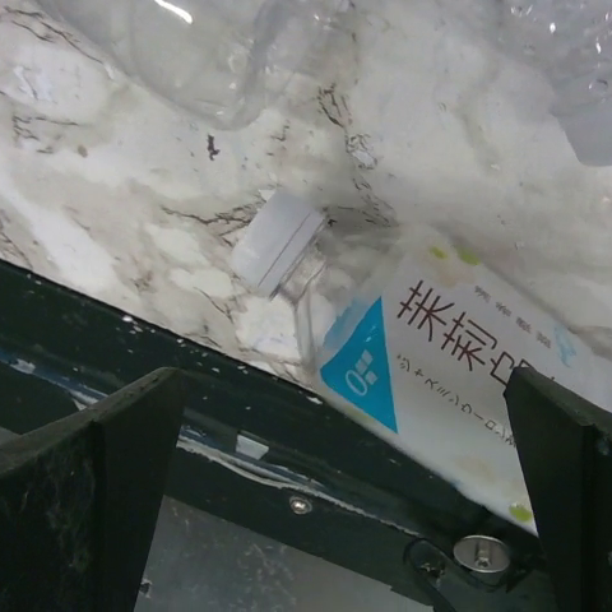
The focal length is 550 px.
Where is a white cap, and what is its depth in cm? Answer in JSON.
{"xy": [286, 223], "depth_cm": 20.0}
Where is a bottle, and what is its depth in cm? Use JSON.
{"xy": [417, 330], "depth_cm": 14.2}
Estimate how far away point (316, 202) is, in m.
0.19
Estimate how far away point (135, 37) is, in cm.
17.4
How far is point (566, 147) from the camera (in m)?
0.16
